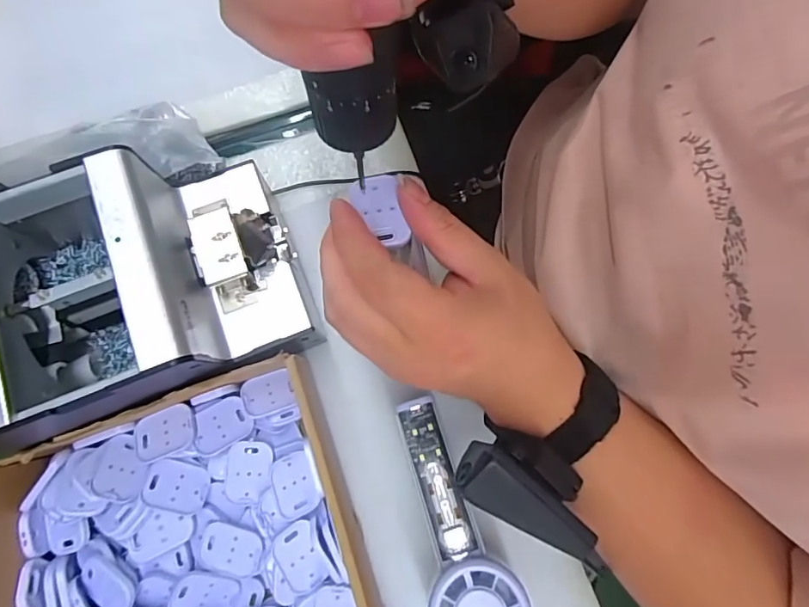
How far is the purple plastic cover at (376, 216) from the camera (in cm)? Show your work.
Edge pixels: (371, 176), (391, 249)
Actual size ≈ 3.8 cm
Apparent size = √((391 - 371)² + (249 - 176)²) = 76 px
Focal length ≈ 510 px
Depth = focal length × actual size / apparent size = 510 × 3.8 / 76 = 25.5 cm
